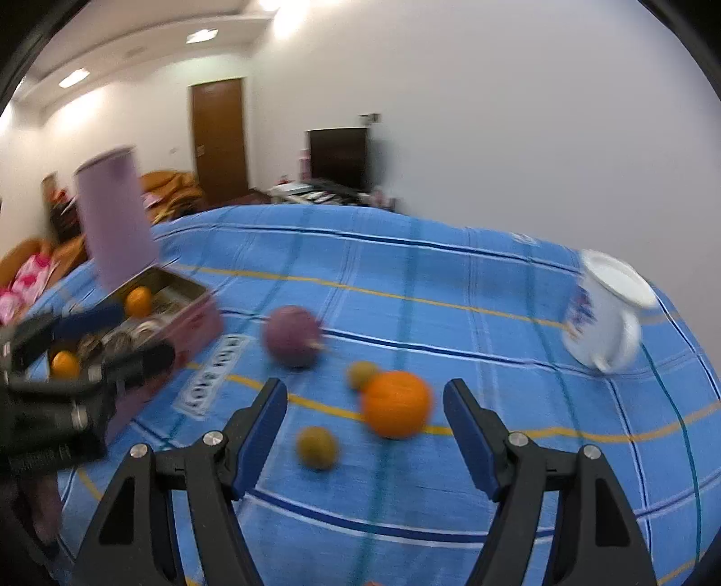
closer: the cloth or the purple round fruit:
purple round fruit
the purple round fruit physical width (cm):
4.8
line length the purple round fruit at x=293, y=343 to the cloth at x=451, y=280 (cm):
20.8
